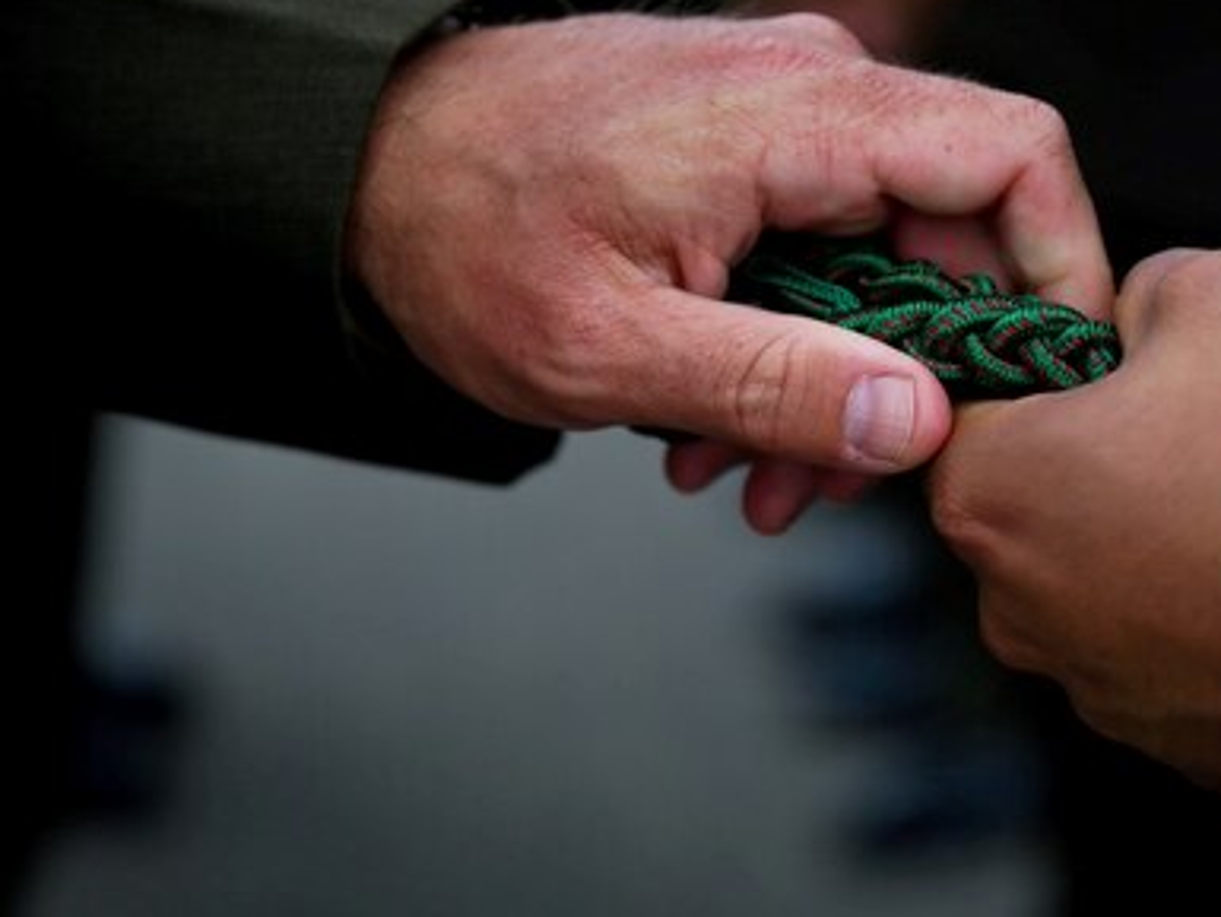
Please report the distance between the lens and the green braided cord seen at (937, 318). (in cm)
67.4 cm.
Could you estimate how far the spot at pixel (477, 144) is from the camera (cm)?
71.3 cm.
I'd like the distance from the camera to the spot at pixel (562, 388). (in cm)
69.9 cm.
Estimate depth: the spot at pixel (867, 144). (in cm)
68.3 cm.
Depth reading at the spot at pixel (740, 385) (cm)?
67.3 cm.
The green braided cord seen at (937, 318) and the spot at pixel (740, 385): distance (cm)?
4.1 cm.
